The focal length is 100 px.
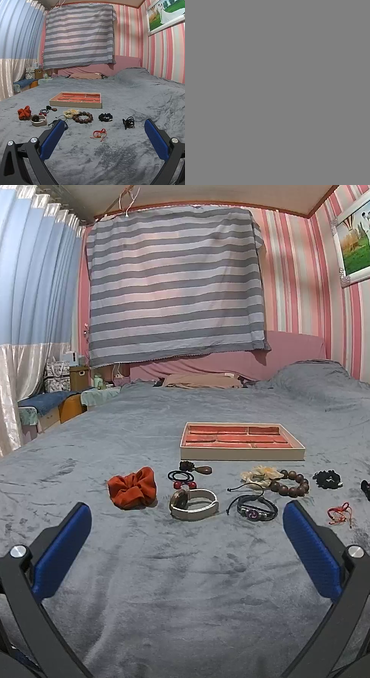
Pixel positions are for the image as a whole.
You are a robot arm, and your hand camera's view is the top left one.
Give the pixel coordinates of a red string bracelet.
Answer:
(99,133)

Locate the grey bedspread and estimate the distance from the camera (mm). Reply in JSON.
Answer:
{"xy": [119, 157], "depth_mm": 222}

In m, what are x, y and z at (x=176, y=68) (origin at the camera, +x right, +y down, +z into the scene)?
(1.151, -0.337, 0.951)

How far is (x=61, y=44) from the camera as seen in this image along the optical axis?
205.9 centimetres

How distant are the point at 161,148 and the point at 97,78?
188.0 cm

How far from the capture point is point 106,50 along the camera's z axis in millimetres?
2065

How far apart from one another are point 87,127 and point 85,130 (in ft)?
0.08

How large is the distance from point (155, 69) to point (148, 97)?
1.25m

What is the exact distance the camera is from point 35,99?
2.206 ft

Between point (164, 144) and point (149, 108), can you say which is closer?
point (164, 144)

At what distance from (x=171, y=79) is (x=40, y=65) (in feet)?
9.47

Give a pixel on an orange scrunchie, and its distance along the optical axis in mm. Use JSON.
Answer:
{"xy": [24, 112], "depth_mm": 384}

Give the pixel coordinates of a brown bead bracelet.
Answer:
(83, 117)

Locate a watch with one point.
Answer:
[39,120]

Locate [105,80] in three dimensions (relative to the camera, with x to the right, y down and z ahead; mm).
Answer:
(251, -230, 1798)

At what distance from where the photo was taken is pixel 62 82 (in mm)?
1424

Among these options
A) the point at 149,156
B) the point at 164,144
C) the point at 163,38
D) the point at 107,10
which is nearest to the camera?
the point at 164,144

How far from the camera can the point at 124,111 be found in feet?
1.70

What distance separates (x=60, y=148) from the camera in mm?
256

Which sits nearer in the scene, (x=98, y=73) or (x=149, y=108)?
(x=149, y=108)

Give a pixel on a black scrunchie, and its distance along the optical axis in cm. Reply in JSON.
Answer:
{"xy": [105, 117], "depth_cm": 45.9}

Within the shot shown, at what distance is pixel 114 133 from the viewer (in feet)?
1.12

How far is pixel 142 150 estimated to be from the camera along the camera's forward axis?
0.23m
